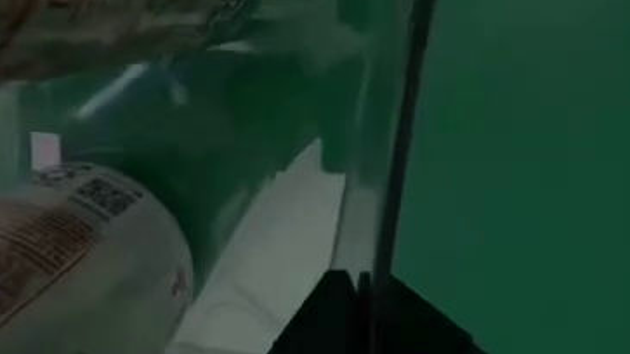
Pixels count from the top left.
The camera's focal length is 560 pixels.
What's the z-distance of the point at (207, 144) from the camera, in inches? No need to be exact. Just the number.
7
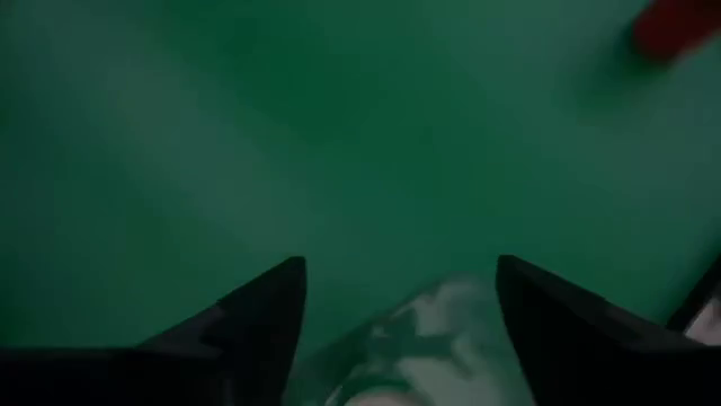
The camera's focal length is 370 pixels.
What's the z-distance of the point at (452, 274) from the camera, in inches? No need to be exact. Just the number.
12
